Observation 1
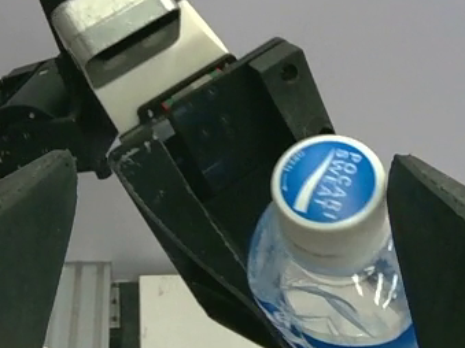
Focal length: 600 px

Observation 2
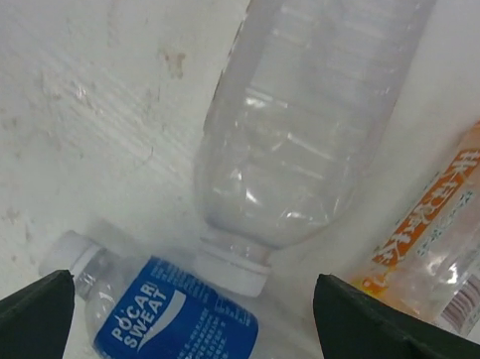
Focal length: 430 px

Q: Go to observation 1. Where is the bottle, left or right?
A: right
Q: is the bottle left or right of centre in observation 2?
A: right
